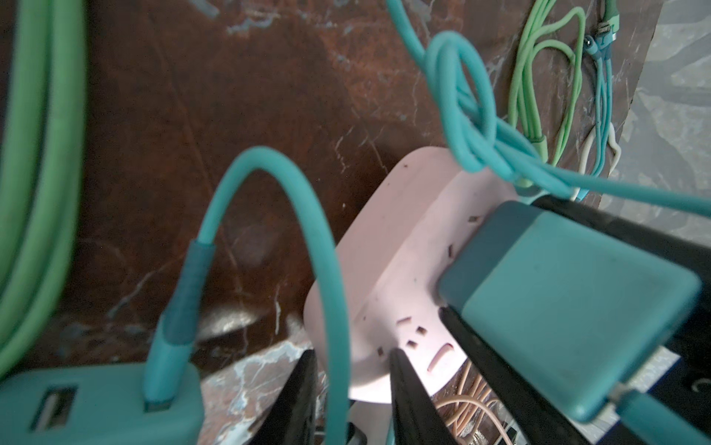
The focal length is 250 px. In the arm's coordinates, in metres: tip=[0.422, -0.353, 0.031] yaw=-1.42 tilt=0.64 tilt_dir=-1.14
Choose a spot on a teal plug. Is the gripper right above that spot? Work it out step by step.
Teal plug: at (569, 300)
Where the gripper would land: (351, 366)
Offset right in the image ~ 0.030 m
Offset up in the image ~ 0.041 m
Image right, in the arm's axes = (cos(yaw), sin(yaw)) = (cos(-1.42), sin(-1.42)) = (0.150, -0.989)
Image up, in the arm's axes = (-sin(yaw), cos(yaw)) = (0.989, 0.150)
Move = offset right * image right + offset up * image up = 0.030 * (0.150, -0.989) + 0.041 * (0.989, 0.150) = (0.045, -0.024) m
Target = tip + move = (0.422, -0.353) + (0.045, -0.024) = (0.467, -0.377) m
Length of the move = sqrt(0.045**2 + (-0.024)**2) = 0.051 m
Lined up (within 0.02 m)? 0.051 >= 0.02, so no
